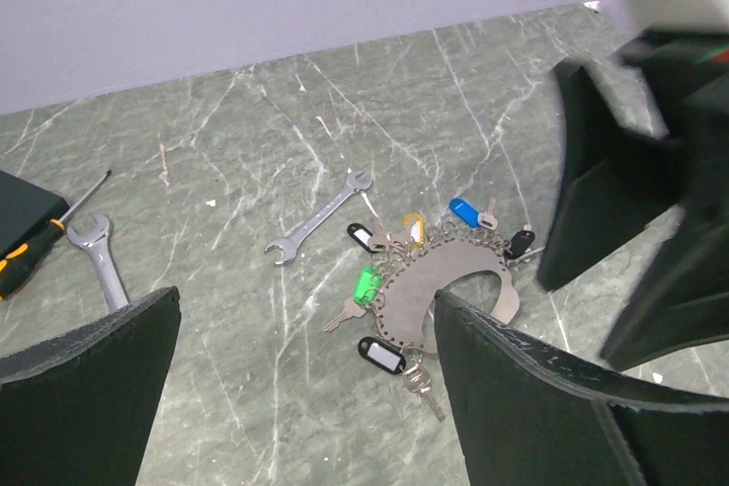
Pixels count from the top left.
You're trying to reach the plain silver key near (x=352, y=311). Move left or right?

right

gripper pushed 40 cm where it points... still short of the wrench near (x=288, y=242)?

no

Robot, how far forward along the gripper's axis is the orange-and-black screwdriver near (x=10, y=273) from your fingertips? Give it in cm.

about 17 cm

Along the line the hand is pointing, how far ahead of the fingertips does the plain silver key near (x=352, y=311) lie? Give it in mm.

about 152 mm

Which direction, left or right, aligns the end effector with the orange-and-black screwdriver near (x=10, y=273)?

left

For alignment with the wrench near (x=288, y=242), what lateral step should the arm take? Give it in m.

left 0.04 m

